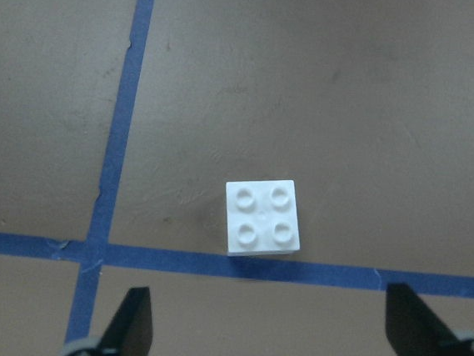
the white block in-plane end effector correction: Left 0.001 m and up 0.025 m
